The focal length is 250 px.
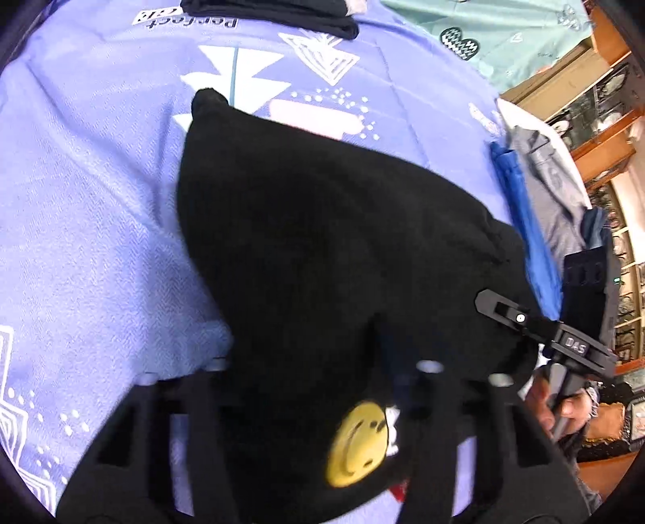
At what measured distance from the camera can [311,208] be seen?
124 mm

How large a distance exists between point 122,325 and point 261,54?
0.810 ft

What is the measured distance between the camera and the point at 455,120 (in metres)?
0.326

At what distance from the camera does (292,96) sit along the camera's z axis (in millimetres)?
180

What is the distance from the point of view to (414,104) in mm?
268

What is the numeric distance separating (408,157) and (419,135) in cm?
5.6

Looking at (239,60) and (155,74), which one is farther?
(239,60)

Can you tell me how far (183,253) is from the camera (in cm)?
11.7

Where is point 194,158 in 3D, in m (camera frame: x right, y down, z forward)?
(-0.070, -0.054, 0.116)

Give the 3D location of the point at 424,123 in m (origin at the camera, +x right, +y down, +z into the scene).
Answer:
(0.131, -0.172, 0.266)

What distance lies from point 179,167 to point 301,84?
14.0 centimetres

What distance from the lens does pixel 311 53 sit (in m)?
0.201

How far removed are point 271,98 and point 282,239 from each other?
0.134 meters

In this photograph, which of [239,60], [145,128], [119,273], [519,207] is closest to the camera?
[119,273]

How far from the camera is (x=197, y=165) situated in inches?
4.53

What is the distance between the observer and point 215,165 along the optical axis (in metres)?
0.116

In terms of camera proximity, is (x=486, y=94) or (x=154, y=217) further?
(x=486, y=94)

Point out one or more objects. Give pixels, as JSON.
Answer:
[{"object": "lilac bed sheet", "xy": [93, 209]}]
